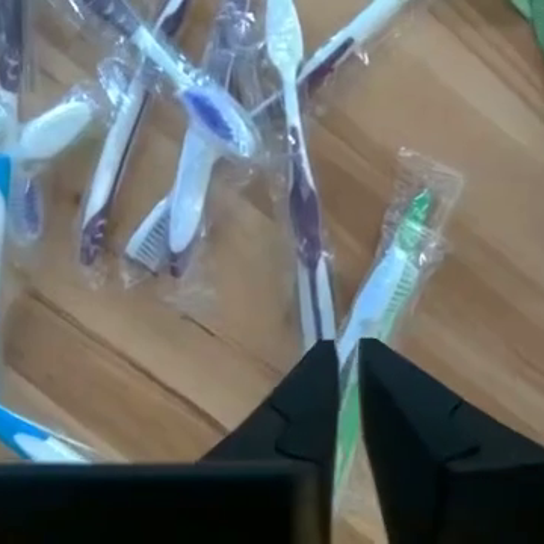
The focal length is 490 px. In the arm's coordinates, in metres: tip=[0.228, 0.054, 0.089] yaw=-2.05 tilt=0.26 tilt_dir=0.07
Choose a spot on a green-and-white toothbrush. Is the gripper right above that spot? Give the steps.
Green-and-white toothbrush: at (390, 287)
Spot straight below the gripper: (365, 286)
Gap right in the image ~ 0.010 m
Gap up in the image ~ 0.000 m
Image right, in the arm's axes = (cos(yaw), sin(yaw)) = (cos(-2.05), sin(-2.05)) = (-0.461, -0.887)
Image up, in the arm's axes = (-sin(yaw), cos(yaw)) = (0.887, -0.461)
Move = gap right * image right + gap up * image up = 0.010 * (-0.461, -0.887) + 0.000 * (0.887, -0.461) = (-0.005, -0.009) m
Target = tip + move = (0.228, 0.054) + (-0.005, -0.009) = (0.223, 0.045) m
Length of the move = sqrt((-0.005)**2 + (-0.009)**2) = 0.010 m
Lined up (within 0.02 m)? 0.010 < 0.02, so yes
